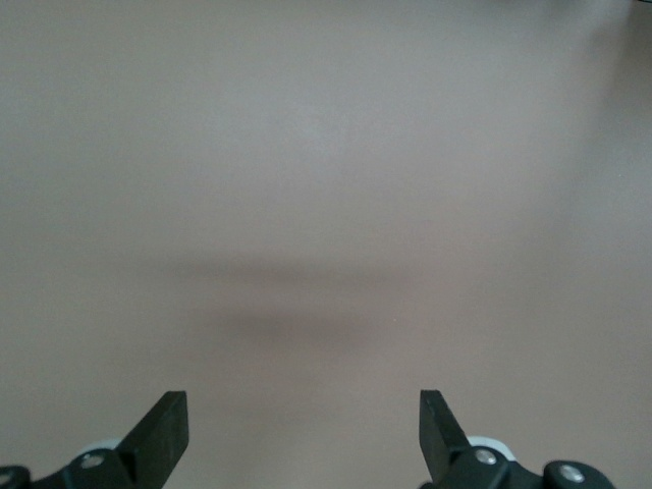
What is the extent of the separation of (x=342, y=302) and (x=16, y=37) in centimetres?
53.4

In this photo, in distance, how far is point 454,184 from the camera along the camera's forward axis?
56.0cm

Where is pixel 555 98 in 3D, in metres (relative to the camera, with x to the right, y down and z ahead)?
(0.320, -0.213, 0.552)

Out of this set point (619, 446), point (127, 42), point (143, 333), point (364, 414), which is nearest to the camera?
point (127, 42)

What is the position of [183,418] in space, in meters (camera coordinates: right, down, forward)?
(-0.056, 0.065, 0.151)

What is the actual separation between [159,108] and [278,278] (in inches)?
10.81

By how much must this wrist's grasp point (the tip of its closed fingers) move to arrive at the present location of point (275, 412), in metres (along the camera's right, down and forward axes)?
(-0.070, 0.183, 0.428)

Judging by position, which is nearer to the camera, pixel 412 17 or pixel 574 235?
pixel 412 17

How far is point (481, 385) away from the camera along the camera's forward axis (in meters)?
0.615

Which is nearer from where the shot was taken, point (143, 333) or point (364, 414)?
point (143, 333)

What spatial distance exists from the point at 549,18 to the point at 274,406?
674 millimetres

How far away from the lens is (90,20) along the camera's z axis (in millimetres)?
488

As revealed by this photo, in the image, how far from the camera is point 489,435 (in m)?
0.630

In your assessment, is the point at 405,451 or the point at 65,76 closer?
the point at 65,76

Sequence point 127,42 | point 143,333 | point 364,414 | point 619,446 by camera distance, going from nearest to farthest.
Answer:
1. point 127,42
2. point 143,333
3. point 364,414
4. point 619,446

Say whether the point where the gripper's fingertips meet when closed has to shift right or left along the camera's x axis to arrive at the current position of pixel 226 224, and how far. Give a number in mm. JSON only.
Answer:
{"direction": "left", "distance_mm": 130}

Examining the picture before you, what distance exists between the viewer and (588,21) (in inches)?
21.22

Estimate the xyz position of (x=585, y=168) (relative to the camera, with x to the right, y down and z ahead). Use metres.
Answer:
(0.375, -0.118, 0.572)

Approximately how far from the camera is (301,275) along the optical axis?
56.2cm

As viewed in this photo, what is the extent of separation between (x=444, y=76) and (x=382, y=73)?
0.086 m

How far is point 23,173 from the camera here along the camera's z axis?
0.510 meters

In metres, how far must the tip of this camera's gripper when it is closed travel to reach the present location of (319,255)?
0.399

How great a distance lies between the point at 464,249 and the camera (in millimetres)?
577

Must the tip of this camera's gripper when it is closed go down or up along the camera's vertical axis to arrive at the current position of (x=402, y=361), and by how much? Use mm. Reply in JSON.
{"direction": "down", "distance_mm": 107}

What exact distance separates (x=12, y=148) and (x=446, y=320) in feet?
2.087

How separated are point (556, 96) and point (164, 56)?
0.535 meters

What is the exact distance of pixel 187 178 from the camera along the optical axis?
52.8 centimetres
